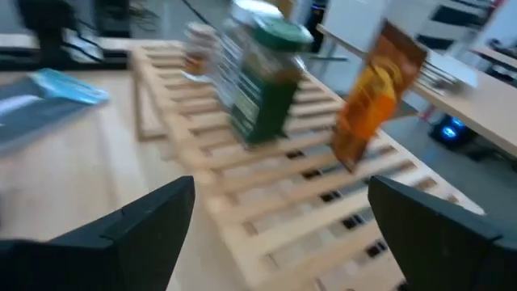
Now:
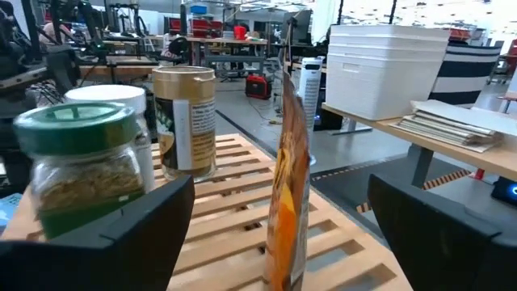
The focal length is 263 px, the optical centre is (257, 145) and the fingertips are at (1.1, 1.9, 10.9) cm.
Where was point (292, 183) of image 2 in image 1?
[398, 88]
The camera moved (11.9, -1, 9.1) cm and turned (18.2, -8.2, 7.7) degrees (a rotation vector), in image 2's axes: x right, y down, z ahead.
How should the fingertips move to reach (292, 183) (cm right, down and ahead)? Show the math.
Match in image 1: (398, 88)
Lens distortion: small
Corrected for the turn = (398, 88) rotated by (-18.2, 8.2, -7.7) degrees = (441, 149)
Parallax in x = 441 - 292 = 149 px
Pixels from centre = 441 - 257 = 184 px
Depth = (focal length · move right - pixels from centre · move ahead) / parallax = (263 · 11.9 - 184 · 9.1) / 149 = (3129.7 - 1674.4) / 149 = 1455.3 / 149 = 9.8 cm
Right of the camera = (x - centre x) · depth / focal length = (292 - 257) · 9.8 / 263 = 1.3 cm
Down from the camera = (y - centre y) · depth / focal length = (183 - 145) · 9.8 / 263 = 1.4 cm
From the fingertips = (right, down, depth) - fingertips = (1.3, 1.4, 9.8) - (1.1, 1.9, 10.9) = (0.2, -0.5, -1.1) cm
Between the fingers? yes
